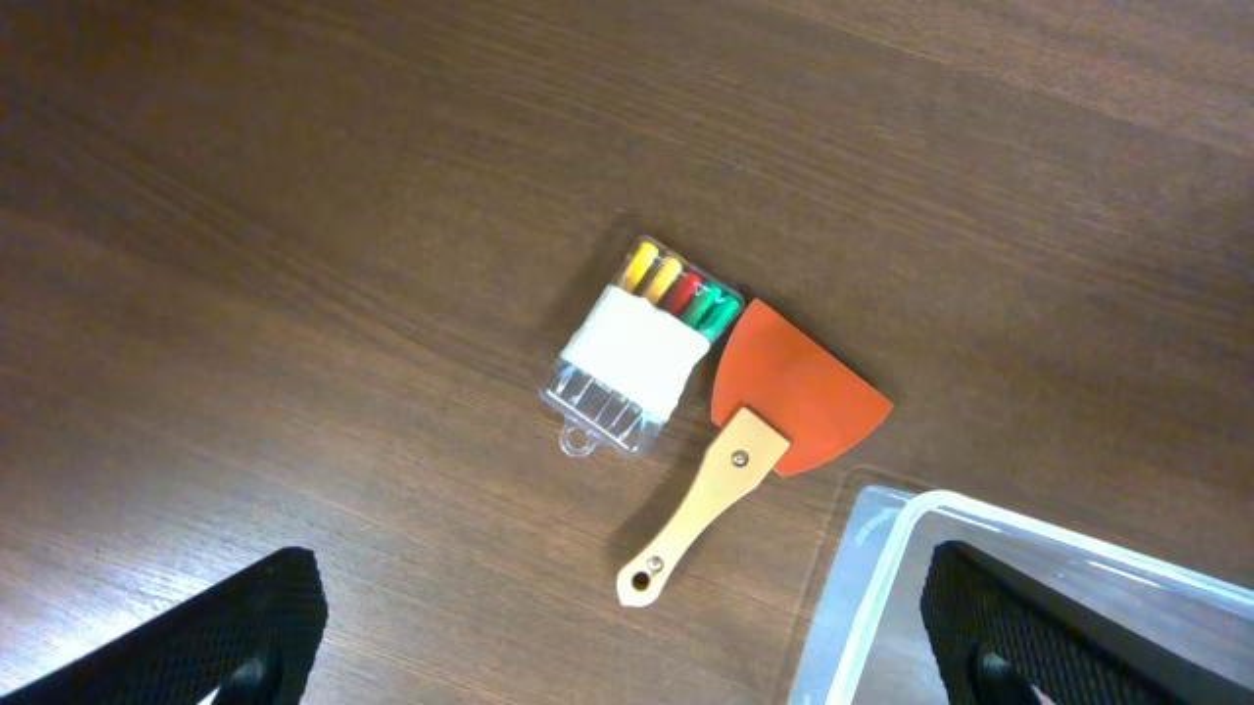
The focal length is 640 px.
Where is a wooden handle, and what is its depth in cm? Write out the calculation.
Pixel: (747, 449)
Opposite edges: (622, 601), (766, 425)
Apparent size = sqrt((766 - 622)**2 + (601 - 425)**2) = 227 px
True size ~ 12.7 cm
Distance = focal length * true size / apparent size = 640 * 12.7 / 227 = 35.8 cm
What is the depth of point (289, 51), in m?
0.41
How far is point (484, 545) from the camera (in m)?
0.38
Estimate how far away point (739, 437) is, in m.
0.36
